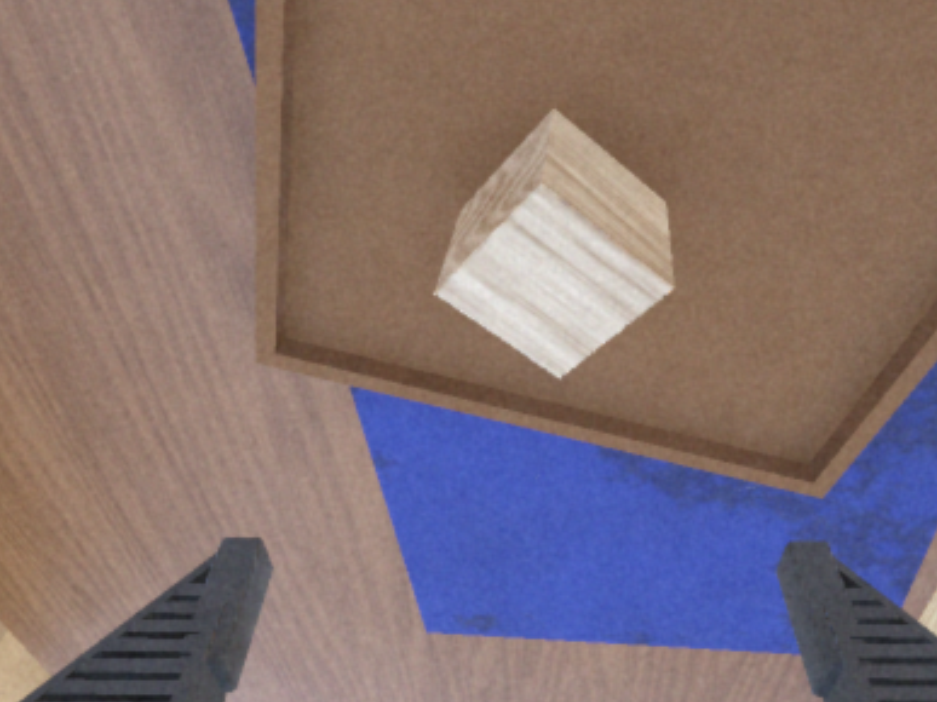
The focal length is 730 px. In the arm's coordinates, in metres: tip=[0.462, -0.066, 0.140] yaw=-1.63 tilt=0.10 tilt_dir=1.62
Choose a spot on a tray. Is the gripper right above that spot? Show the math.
Tray: at (703, 54)
Where the gripper would land: (554, 278)
Error right in the image ≈ 0.035 m
Error up in the image ≈ 0.045 m
Image right, in the arm's axes = (cos(yaw), sin(yaw)) = (cos(-1.63), sin(-1.63)) = (-0.059, -0.998)
Image up, in the arm's axes = (-sin(yaw), cos(yaw)) = (0.998, -0.059)
Move = error right * image right + error up * image up = 0.035 * (-0.059, -0.998) + 0.045 * (0.998, -0.059) = (0.043, -0.038) m
New position = tip + move = (0.462, -0.066) + (0.043, -0.038) = (0.505, -0.104) m
Length of the move = sqrt(0.043^2 + (-0.038)^2) = 0.057 m
Lined up (within 0.02 m)? 0.057 >= 0.02, so no
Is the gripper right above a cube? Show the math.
Cube: at (558, 248)
Where the gripper would land: (554, 278)
Error right in the image ≈ 0.000 m
Error up in the image ≈ 0.010 m
Image right, in the arm's axes = (cos(yaw), sin(yaw)) = (cos(-1.63), sin(-1.63)) = (-0.059, -0.998)
Image up, in the arm's axes = (-sin(yaw), cos(yaw)) = (0.998, -0.059)
Move = error right * image right + error up * image up = 0.000 * (-0.059, -0.998) + 0.010 * (0.998, -0.059) = (0.010, -0.001) m
New position = tip + move = (0.462, -0.066) + (0.010, -0.001) = (0.472, -0.067) m
Length of the move = sqrt(0.010^2 + (-0.001)^2) = 0.010 m
Lined up (within 0.02 m)? 0.010 < 0.02, so yes
